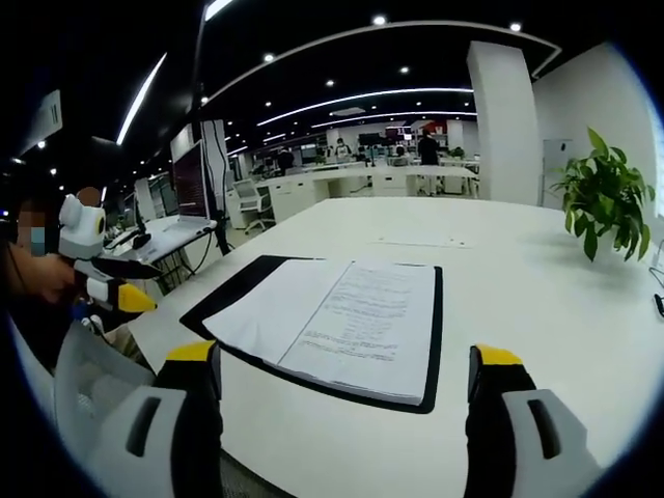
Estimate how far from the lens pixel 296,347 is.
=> 28.1 cm
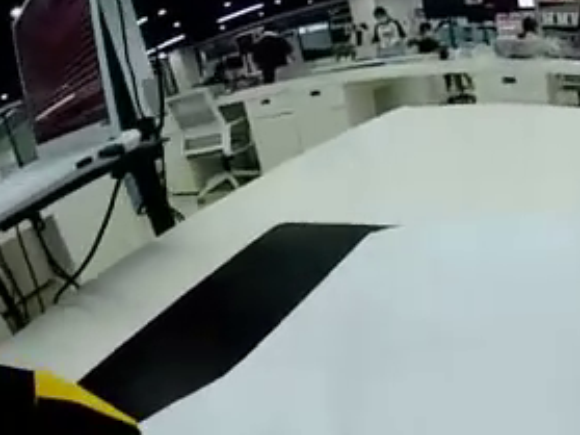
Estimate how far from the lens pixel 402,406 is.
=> 17.6 cm
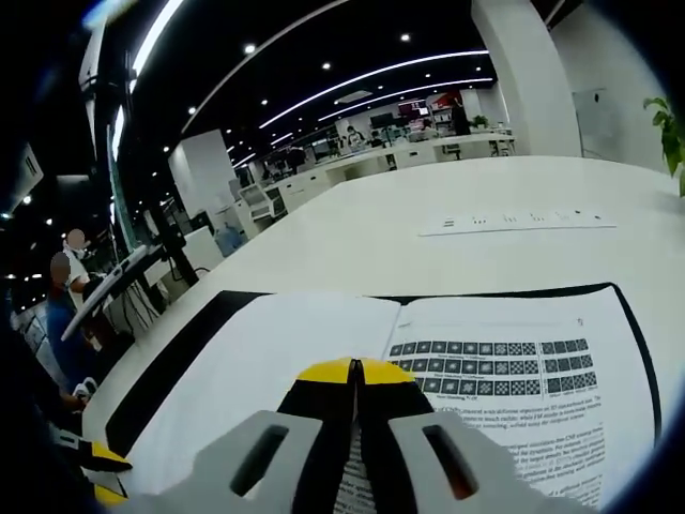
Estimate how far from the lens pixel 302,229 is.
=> 47.1 cm
